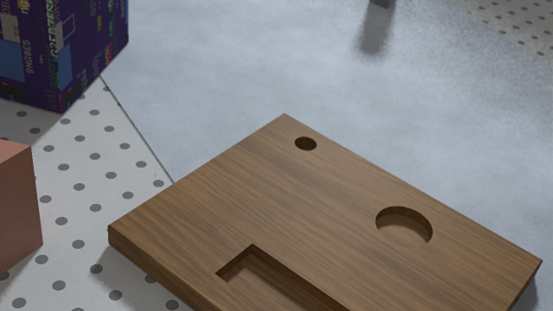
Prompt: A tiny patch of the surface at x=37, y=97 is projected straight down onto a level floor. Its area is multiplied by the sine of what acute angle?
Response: 0°.

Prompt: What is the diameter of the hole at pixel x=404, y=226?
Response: 0.9 inches.

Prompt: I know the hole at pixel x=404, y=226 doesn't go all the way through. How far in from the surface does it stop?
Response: 0.2 inches.

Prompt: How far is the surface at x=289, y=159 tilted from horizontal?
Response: 0°.

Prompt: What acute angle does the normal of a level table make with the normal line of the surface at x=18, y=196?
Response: 90°.

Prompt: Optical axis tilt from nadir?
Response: 51°.

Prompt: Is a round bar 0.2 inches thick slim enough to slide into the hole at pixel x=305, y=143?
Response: Yep.

